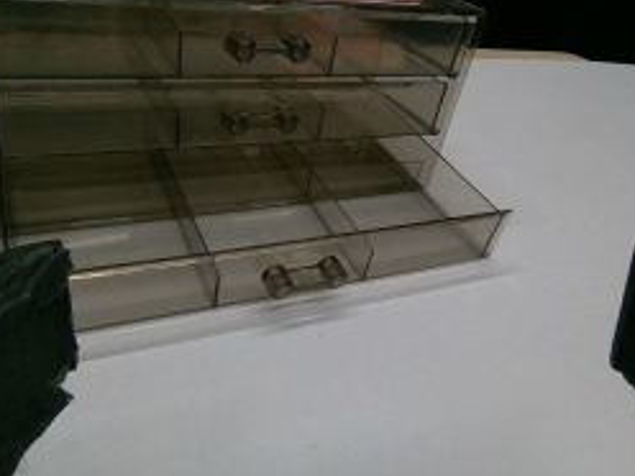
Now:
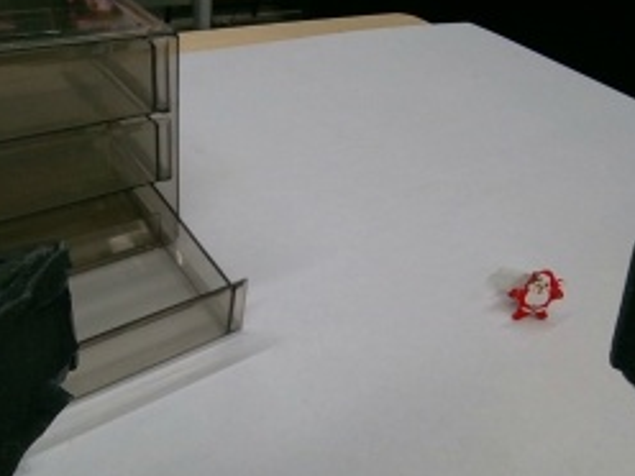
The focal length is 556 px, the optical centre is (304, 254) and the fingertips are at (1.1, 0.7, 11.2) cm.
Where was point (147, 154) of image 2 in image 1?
[414, 111]
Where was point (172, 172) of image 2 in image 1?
[442, 128]
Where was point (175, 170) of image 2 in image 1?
[445, 126]
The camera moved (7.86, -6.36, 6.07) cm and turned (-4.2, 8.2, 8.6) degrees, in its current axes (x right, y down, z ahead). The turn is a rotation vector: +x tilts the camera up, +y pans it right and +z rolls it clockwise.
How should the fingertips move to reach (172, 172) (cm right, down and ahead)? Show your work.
Same point in image 1: (442, 128)
Lens distortion: small
With the camera's turn undone = (442, 128) rotated by (4.2, -8.2, -8.6) degrees = (339, 74)
Parallax in x = 339 − 172 = 167 px
Pixels from centre = 339 − 304 = 35 px
Depth = (focal length × move right − pixels from centre × move ahead) / parallax = (556 × 7.86 − 35 × 6.07) / 167 = (4370.16 − 212.45) / 167 = 4157.71 / 167 = 24.9 cm
Right of the camera = (x − centre x) × depth / focal length = (172 − 304) × 24.9 / 556 = -5.9 cm
Down from the camera = (y − centre y) × depth / focal length = (172 − 254) × 24.9 / 556 = -3.7 cm
Offset = (right, down, depth) − fingertips = (-5.9, -3.7, 24.9) − (1.1, 0.7, 11.2) = (-7.0, -4.4, 13.7) cm
Between the fingers? no
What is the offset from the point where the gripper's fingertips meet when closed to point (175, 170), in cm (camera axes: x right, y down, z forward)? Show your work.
Same point in image 1: (445, 126)
Lens distortion: small
With the camera's turn undone = (445, 126) rotated by (4.2, -8.2, -8.6) degrees = (342, 72)
Parallax in x = 342 − 175 = 167 px
Pixels from centre = 342 − 304 = 38 px
Depth = (focal length × move right − pixels from centre × move ahead) / parallax = (556 × 7.86 − 38 × 6.07) / 167 = (4370.16 − 230.66) / 167 = 4139.5 / 167 = 24.8 cm
Right of the camera = (x − centre x) × depth / focal length = (175 − 304) × 24.8 / 556 = -5.8 cm
Down from the camera = (y − centre y) × depth / focal length = (170 − 254) × 24.8 / 556 = -3.7 cm
Offset = (right, down, depth) − fingertips = (-5.8, -3.7, 24.8) − (1.1, 0.7, 11.2) = (-6.9, -4.4, 13.6) cm
Between the fingers? no
